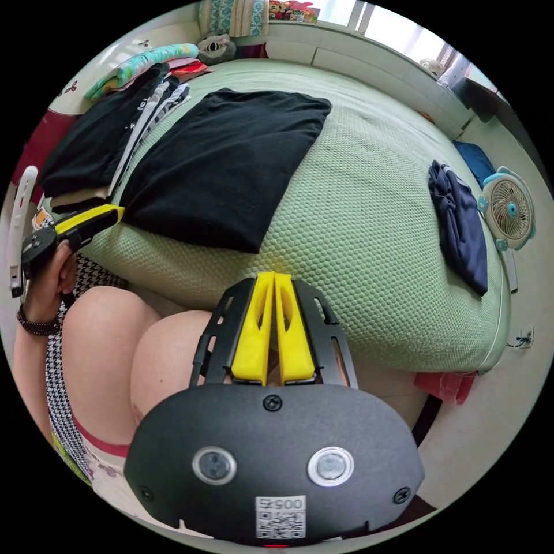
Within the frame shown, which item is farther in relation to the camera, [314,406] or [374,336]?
[374,336]

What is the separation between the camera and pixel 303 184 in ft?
0.68

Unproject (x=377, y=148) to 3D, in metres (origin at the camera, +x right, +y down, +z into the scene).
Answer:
(0.215, -0.287, 0.241)

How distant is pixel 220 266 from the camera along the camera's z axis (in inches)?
7.09

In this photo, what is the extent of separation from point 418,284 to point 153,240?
38.9 cm

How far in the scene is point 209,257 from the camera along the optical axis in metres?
0.18

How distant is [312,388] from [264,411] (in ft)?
0.06

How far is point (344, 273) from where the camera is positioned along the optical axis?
0.602 feet

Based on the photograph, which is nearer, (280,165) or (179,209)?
(179,209)

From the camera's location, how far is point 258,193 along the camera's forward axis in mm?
167

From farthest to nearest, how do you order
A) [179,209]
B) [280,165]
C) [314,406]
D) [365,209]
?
[365,209] → [280,165] → [179,209] → [314,406]

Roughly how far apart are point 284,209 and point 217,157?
0.11m

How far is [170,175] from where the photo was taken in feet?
0.52

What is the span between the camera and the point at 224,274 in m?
0.18

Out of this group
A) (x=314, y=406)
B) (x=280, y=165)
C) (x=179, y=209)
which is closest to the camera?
(x=314, y=406)

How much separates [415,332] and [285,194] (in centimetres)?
27.3

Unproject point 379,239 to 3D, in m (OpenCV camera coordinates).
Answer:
(0.139, -0.057, 0.195)

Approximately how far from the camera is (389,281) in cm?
18.5

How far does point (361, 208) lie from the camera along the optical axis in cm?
20.4

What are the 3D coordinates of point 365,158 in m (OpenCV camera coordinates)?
(0.163, -0.232, 0.229)

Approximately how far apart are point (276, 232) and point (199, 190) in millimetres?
104

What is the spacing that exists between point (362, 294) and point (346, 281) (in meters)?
0.03
